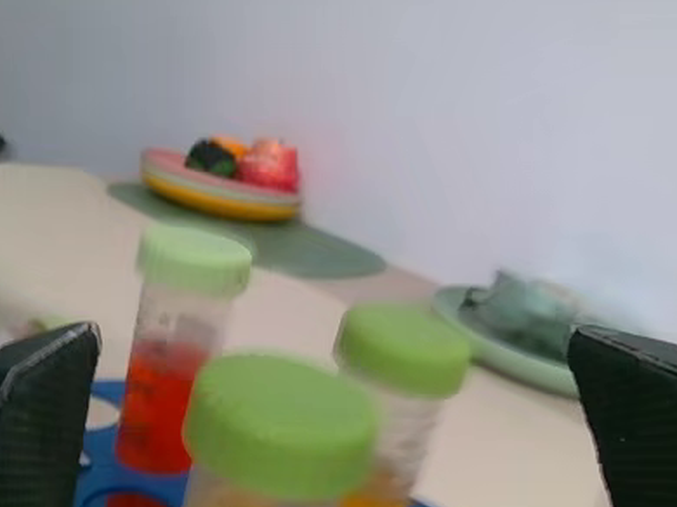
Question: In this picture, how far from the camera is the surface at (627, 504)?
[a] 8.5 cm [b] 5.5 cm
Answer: a

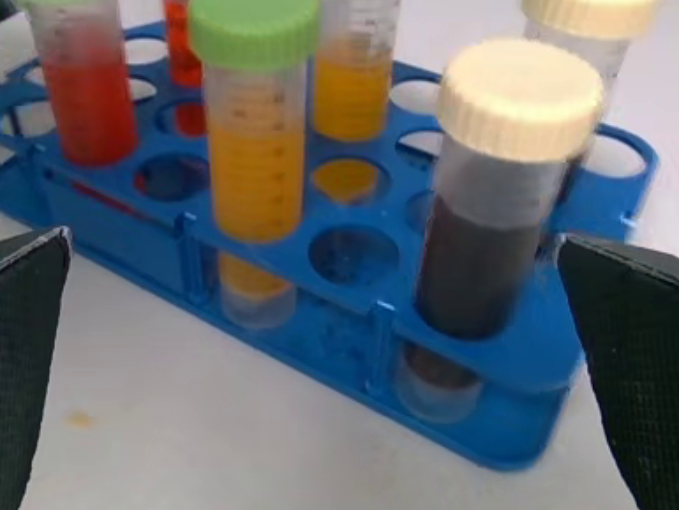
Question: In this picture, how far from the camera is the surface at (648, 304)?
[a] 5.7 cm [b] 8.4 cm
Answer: b

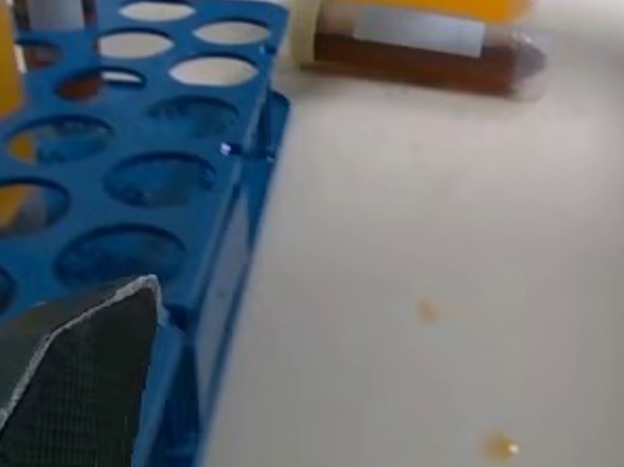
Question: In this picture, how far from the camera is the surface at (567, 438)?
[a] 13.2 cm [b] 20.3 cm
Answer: b

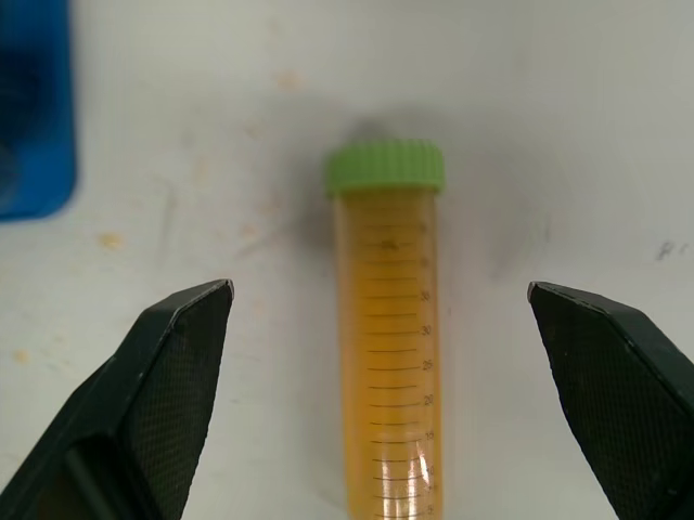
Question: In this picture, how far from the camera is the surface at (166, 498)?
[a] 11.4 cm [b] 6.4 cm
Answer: b

